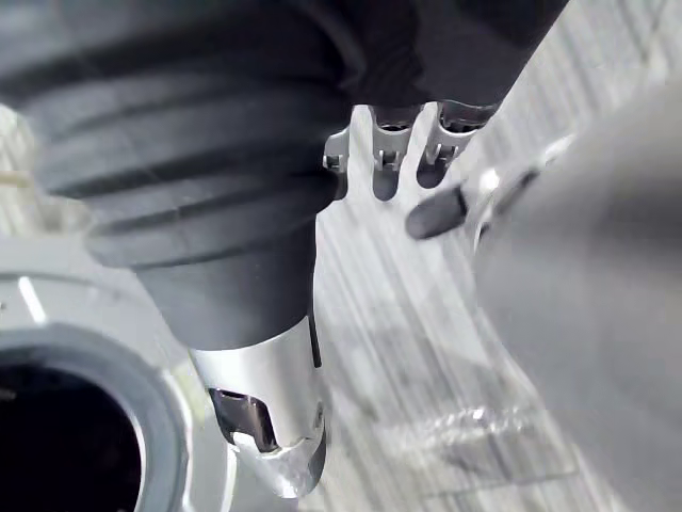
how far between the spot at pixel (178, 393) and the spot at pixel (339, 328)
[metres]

Estimated: 0.318 metres.

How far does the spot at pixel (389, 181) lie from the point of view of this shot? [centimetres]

That's 17.1 centimetres.

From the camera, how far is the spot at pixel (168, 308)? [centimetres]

About 6.4 centimetres.

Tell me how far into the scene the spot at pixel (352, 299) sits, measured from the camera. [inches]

Close to 25.2 inches.

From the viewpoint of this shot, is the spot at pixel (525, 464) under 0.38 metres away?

No

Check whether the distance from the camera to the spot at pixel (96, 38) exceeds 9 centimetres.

No

